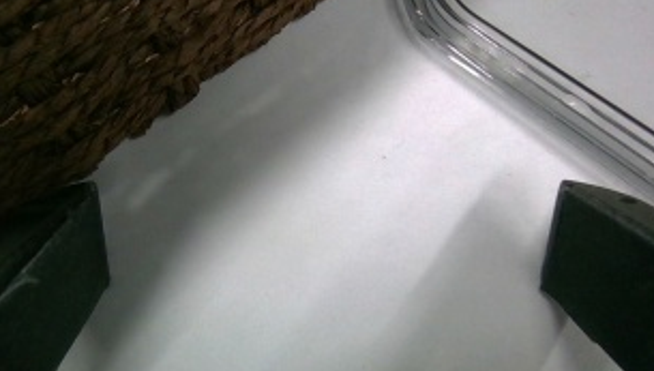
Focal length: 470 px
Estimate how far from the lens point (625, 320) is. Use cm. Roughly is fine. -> It's roughly 8 cm from the lens.
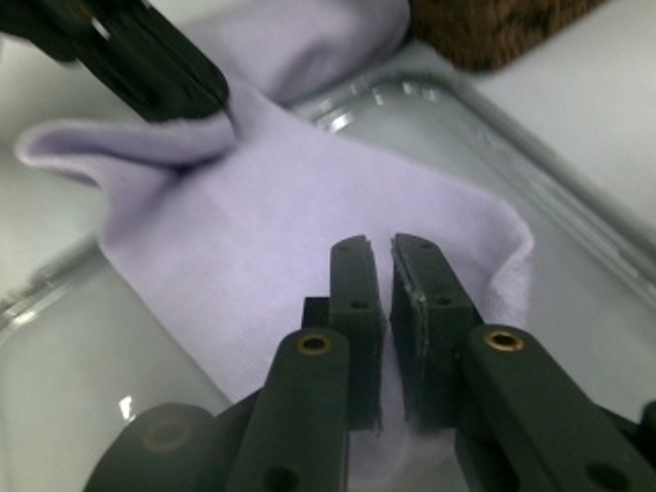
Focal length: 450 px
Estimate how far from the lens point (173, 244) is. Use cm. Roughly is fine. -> It's roughly 13 cm from the lens.
